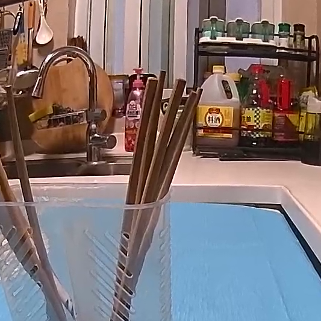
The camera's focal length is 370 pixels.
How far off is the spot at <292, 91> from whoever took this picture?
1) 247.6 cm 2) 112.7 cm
2
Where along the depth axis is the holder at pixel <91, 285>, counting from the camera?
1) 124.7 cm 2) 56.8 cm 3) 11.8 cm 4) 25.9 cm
4
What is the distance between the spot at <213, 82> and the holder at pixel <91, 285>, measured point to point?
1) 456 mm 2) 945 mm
2
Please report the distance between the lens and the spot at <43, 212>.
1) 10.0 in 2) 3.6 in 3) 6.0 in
1
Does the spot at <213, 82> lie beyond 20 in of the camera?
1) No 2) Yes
2
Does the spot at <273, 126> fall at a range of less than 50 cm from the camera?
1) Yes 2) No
2
